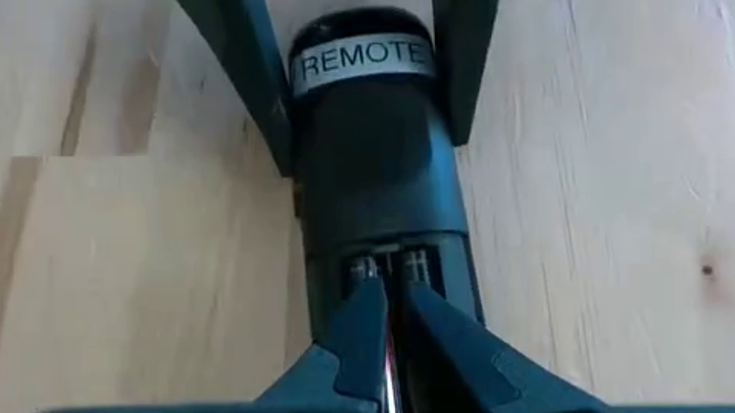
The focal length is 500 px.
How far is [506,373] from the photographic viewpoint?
0.066 metres

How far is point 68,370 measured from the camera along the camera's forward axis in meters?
0.125

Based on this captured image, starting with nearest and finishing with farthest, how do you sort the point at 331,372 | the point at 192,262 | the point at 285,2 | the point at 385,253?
1. the point at 331,372
2. the point at 385,253
3. the point at 192,262
4. the point at 285,2

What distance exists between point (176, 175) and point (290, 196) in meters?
0.034

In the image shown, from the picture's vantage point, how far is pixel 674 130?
14.4cm

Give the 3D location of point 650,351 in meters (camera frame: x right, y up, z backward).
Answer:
(0.070, -0.036, -0.123)

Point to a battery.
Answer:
[394, 380]

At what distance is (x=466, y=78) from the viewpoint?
12.6 centimetres

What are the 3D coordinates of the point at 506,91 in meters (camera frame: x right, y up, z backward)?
(0.041, 0.034, -0.150)

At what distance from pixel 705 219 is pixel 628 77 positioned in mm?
47

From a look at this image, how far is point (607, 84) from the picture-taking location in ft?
0.490

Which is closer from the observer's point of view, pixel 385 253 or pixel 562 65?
pixel 385 253

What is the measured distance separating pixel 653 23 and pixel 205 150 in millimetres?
142

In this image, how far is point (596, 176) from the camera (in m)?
0.140

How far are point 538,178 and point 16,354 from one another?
0.149m

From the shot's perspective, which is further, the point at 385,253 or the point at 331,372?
the point at 385,253

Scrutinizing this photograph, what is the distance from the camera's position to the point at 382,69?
0.425 ft

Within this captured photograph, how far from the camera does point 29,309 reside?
13.1cm
